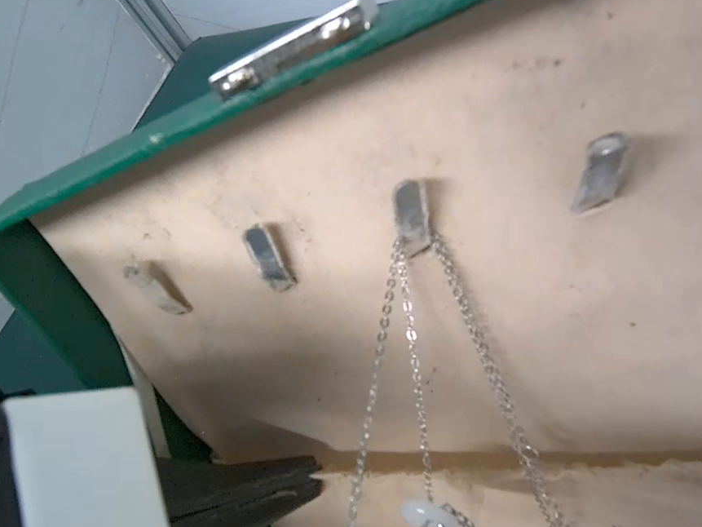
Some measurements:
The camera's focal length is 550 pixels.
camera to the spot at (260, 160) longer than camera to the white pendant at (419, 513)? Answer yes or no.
no

